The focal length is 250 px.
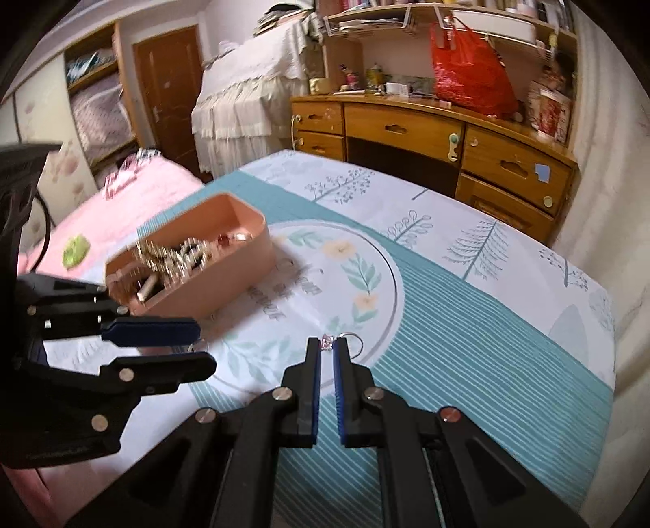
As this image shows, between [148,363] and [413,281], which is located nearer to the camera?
[148,363]

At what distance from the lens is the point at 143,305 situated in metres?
0.170

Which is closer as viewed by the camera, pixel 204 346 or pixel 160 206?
pixel 204 346

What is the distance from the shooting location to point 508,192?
21.68 inches

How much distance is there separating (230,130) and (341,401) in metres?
1.687

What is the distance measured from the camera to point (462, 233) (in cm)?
24.8

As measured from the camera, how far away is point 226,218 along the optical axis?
286 mm

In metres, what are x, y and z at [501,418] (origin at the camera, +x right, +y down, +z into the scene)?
(0.119, 0.094, 0.117)

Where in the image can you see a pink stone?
[327,343]

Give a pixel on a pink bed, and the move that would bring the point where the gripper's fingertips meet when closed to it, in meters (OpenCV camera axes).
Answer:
(122,203), offset (-0.967, -0.397, 0.714)

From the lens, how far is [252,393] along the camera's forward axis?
0.153 meters

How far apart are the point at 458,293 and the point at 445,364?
7.0 cm

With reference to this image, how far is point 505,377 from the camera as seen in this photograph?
136 millimetres

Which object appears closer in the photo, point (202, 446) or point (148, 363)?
point (202, 446)

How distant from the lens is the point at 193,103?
2.268 meters

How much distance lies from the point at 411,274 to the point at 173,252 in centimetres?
25.0

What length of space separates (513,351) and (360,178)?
31.3 centimetres

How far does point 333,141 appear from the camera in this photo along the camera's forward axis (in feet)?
3.139

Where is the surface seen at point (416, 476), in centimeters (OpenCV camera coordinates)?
(2.2, 4.9, 4.4)
